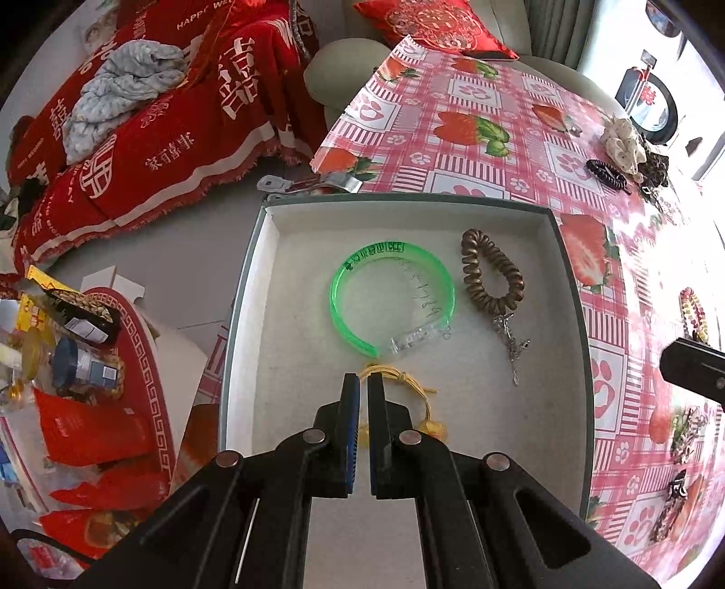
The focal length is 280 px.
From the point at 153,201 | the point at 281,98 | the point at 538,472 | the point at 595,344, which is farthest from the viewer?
the point at 153,201

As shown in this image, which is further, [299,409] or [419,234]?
[419,234]

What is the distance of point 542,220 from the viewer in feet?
0.56

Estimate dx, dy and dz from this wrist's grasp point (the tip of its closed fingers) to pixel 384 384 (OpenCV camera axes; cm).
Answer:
(1.1, 0.9, 2.9)

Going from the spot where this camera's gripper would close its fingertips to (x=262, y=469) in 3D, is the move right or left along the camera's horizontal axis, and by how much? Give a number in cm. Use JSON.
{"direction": "left", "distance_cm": 3.0}

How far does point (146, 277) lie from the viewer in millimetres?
866

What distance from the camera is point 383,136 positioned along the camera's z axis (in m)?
0.25

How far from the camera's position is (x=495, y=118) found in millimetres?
258

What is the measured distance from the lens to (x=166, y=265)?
873 mm

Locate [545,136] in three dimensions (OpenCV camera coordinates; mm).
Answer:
(225, -217, 246)

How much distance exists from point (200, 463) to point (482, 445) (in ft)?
0.59

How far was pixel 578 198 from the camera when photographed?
0.21 meters

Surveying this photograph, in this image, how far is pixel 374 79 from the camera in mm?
266

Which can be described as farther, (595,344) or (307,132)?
(307,132)

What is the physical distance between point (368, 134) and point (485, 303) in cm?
21.3

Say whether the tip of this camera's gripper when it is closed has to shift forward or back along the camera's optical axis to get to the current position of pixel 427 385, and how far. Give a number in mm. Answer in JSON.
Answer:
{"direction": "forward", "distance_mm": 27}

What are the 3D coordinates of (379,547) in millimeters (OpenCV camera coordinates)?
(8, 144, 124)

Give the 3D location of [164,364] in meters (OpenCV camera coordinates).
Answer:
(-0.371, 0.100, 0.411)

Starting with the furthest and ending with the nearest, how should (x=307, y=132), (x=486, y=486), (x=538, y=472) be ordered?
(x=307, y=132) → (x=538, y=472) → (x=486, y=486)

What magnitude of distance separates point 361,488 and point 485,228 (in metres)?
0.19

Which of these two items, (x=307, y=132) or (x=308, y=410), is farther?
(x=307, y=132)

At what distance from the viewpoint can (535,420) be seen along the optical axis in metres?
0.14

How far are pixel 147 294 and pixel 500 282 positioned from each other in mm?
1152

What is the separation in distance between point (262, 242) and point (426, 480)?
0.17m

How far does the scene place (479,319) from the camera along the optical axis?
6.65 inches

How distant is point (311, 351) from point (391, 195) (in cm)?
11.5

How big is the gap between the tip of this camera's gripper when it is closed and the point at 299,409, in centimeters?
5.6
